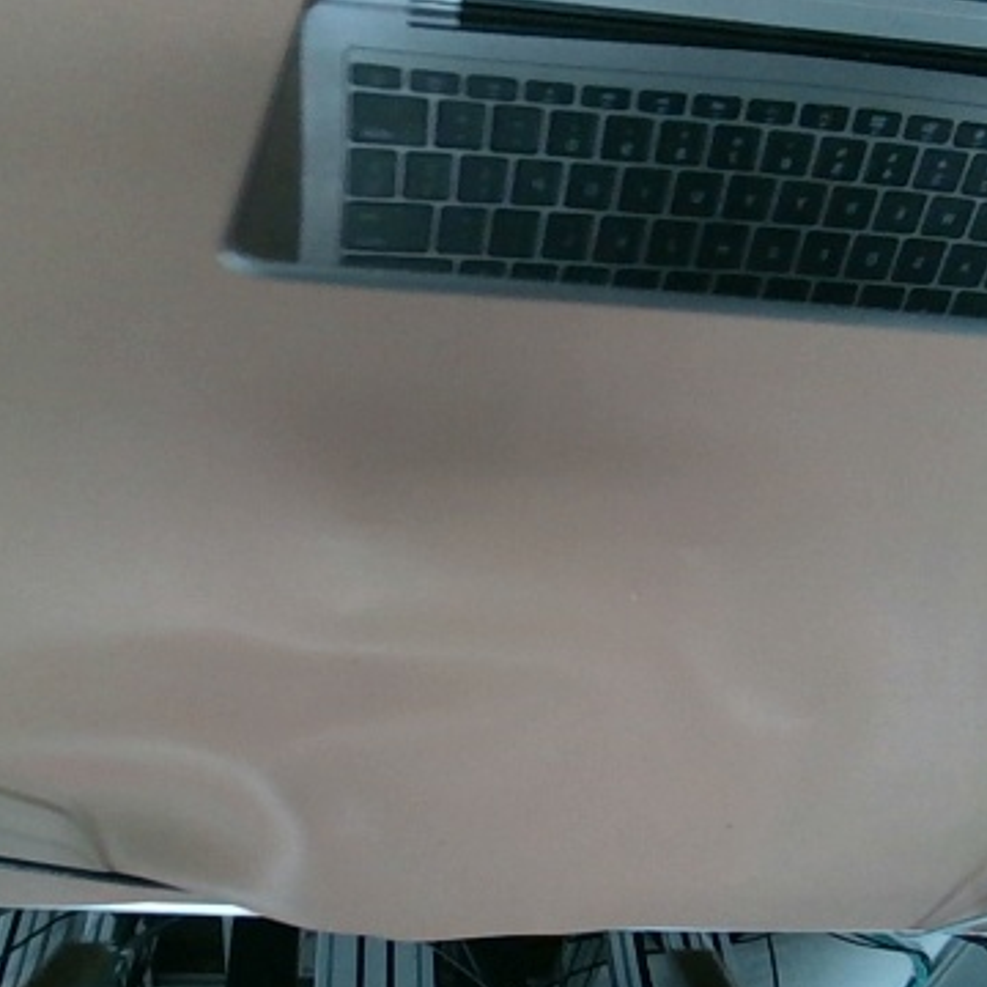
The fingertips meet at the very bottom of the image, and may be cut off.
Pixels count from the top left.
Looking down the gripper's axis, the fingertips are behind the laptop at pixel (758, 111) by 19.8 cm.
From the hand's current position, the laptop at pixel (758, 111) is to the right.
